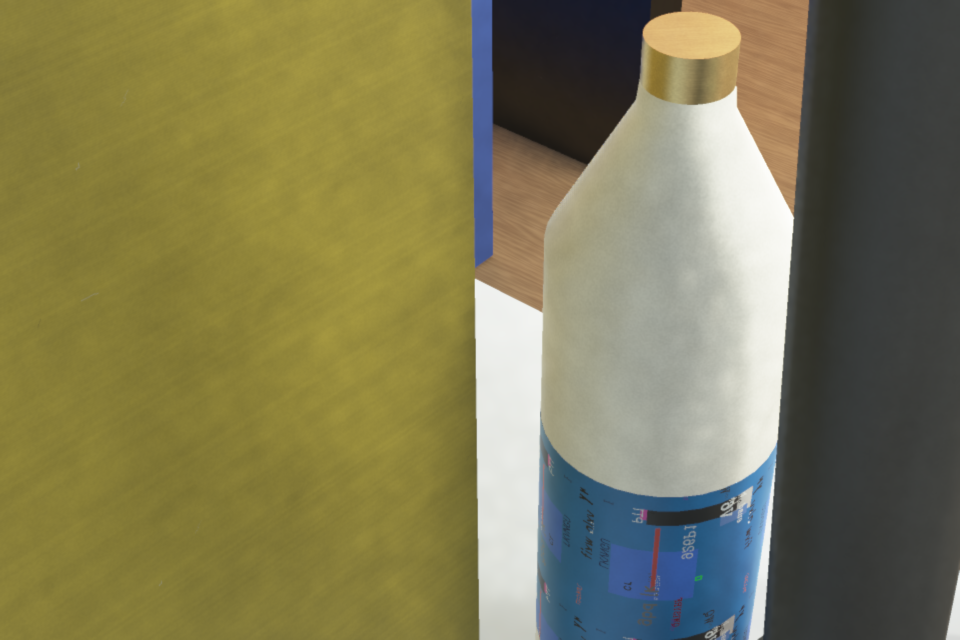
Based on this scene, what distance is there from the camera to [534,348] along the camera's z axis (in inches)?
33.66

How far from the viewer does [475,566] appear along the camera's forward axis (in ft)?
1.94

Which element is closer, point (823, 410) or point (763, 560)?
point (823, 410)

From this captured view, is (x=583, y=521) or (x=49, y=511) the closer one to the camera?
(x=49, y=511)

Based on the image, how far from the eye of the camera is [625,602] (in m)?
0.59

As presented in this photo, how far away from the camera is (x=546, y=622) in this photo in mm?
632

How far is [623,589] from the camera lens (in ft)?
1.91

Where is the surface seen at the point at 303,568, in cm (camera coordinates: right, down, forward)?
(-5.7, 8.0, 51.0)

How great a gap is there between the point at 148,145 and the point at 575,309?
18.0 cm

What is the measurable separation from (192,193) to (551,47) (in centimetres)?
168.8

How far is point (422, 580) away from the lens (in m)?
0.57

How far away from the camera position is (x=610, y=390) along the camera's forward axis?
1.729 feet

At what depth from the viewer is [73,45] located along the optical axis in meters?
0.35

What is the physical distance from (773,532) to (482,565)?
0.976 ft

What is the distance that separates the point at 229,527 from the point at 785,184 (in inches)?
66.66

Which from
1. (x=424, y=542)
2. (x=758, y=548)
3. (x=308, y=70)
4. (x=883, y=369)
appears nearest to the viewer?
(x=883, y=369)

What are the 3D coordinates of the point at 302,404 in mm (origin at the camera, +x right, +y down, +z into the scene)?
(-53, 25, 471)
